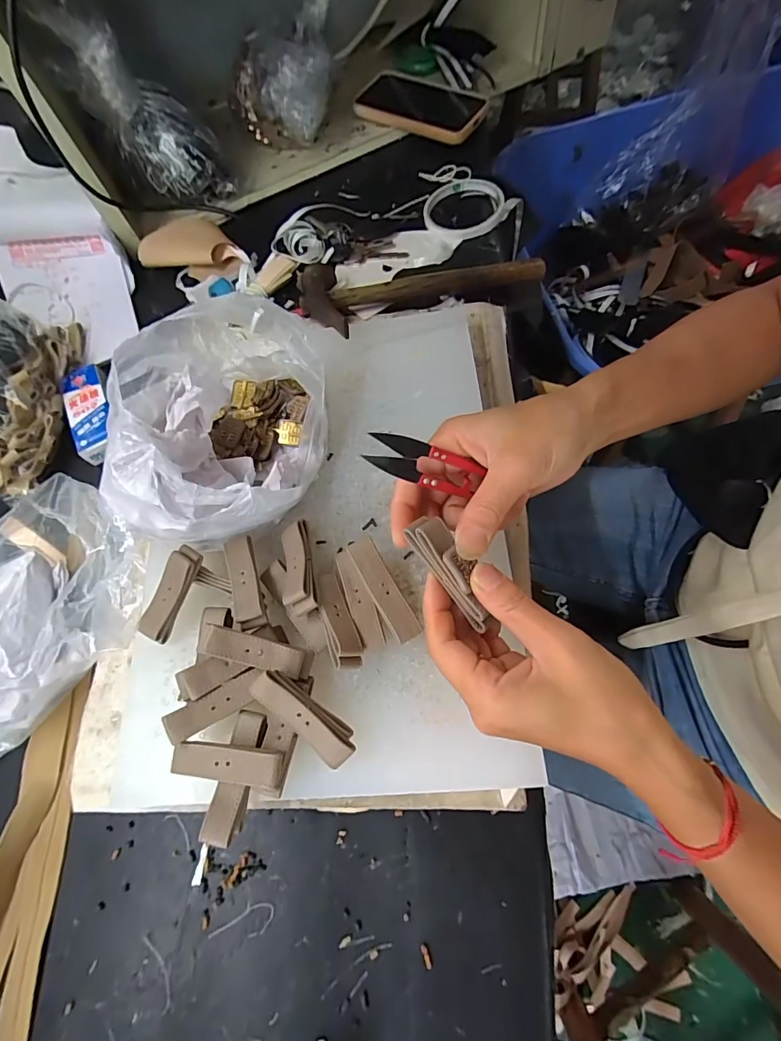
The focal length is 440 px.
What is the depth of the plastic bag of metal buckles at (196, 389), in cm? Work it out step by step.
Edges: (213, 298), (213, 545)
True size ≈ 16.5 cm
Size in the image = 545 - 298 = 247 px
Distance from the camera = focal length × true size / size in the image = 440 × 16.5 / 247 = 29.4 cm
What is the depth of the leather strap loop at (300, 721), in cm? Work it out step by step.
Edges: (258, 675), (350, 757)
True size ≈ 7.0 cm
Size in the image = √((350 - 258)² + (757 - 675)²) = 123 px
Distance from the camera = focal length × true size / size in the image = 440 × 7.0 / 123 = 25.0 cm
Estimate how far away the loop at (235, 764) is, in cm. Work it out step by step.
Edges: (173, 752), (284, 773)
True size ≈ 6.3 cm
Size in the image = √((284 - 173)² + (773 - 752)²) = 113 px
Distance from the camera = focal length × true size / size in the image = 440 × 6.3 / 113 = 24.5 cm
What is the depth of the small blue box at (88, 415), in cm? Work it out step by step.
Edges: (80, 367), (97, 466)
True size ≈ 9.7 cm
Size in the image = √((97 - 80)² + (466 - 367)²) = 100 px
Distance from the camera = focal length × true size / size in the image = 440 × 9.7 / 100 = 42.7 cm
